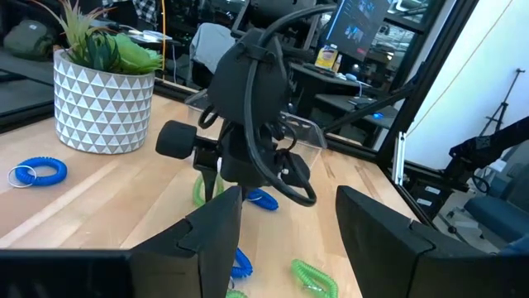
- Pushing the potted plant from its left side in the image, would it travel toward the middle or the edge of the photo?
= the middle
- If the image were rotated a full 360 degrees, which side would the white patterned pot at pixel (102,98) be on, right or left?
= left
